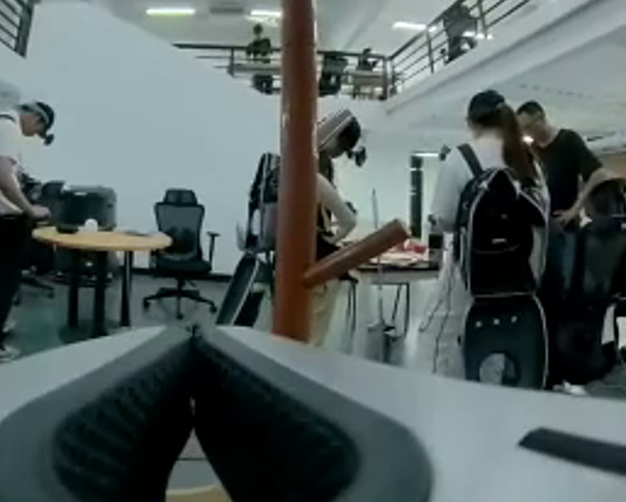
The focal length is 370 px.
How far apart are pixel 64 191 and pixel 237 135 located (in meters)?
2.297

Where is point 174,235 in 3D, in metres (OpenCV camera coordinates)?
(-1.385, -0.124, 3.599)

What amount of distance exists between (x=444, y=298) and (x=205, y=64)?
14.003 ft

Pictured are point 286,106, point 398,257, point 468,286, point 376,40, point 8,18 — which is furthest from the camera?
point 376,40

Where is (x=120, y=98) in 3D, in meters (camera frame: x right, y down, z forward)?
(-2.429, -1.922, 4.013)

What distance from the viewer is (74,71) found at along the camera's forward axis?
379.1cm

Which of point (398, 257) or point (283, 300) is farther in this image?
point (398, 257)

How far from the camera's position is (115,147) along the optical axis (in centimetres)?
404.5

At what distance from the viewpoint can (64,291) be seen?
324.7cm

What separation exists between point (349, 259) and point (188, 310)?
3.308m

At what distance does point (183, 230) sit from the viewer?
11.917 feet

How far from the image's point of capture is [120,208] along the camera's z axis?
4.118 metres

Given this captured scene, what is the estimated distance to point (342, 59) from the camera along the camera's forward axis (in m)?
6.760

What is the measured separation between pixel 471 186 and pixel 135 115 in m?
4.121

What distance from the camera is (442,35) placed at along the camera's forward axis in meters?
5.703

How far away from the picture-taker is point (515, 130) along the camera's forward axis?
1.508m

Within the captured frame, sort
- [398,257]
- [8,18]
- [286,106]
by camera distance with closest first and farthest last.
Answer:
1. [286,106]
2. [398,257]
3. [8,18]

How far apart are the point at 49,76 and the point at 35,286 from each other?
2.910 m

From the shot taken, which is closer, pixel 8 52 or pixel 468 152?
pixel 468 152

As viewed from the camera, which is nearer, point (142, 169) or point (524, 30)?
point (524, 30)

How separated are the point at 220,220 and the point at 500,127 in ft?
11.740

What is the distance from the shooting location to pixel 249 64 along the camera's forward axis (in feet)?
21.154

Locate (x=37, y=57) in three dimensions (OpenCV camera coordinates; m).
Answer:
(-3.701, -2.569, 3.615)
